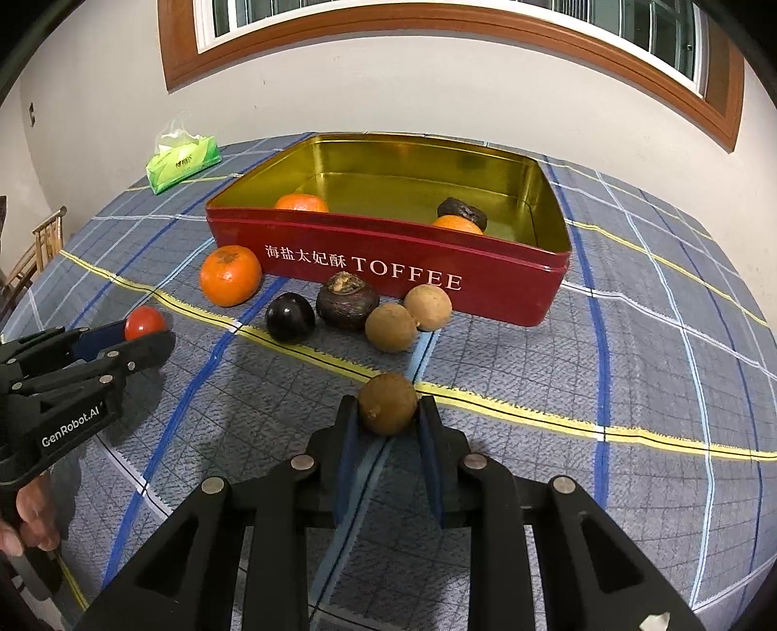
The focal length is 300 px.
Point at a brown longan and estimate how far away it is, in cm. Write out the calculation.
Pixel: (388, 403)
Edges: (377, 375), (399, 432)
Size in the image = √((399 − 377)² + (432 − 375)²) = 61 px
Actual size ≈ 2.4 cm
Distance from the camera = focal length × actual size ÷ size in the image = 300 × 2.4 ÷ 61 = 11.8 cm
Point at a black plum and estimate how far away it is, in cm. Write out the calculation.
Pixel: (289, 318)
Edges: (290, 292), (290, 343)
Size in the image = 343 − 292 = 51 px
Actual size ≈ 2.6 cm
Distance from the camera = focal length × actual size ÷ size in the image = 300 × 2.6 ÷ 51 = 15.3 cm
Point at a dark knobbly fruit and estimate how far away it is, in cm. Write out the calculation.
Pixel: (347, 301)
Edges: (330, 325), (361, 278)
Size in the image = √((361 − 330)² + (325 − 278)²) = 56 px
Actual size ≈ 2.9 cm
Distance from the camera = focal length × actual size ÷ size in the image = 300 × 2.9 ÷ 56 = 15.5 cm
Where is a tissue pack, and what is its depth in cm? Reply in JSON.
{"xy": [183, 162], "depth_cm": 35.7}
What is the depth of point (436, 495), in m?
0.071
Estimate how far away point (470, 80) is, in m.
0.423
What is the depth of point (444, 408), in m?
0.130
